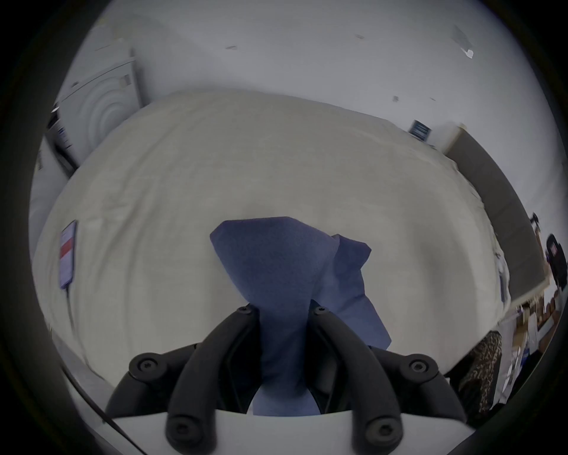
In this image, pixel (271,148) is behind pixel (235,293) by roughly 17.0 cm.
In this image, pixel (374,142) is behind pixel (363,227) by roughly 22.7 cm.
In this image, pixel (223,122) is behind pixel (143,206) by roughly 18.9 cm.
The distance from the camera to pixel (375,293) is 24.1 cm.
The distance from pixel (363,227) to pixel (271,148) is 28.1 cm.
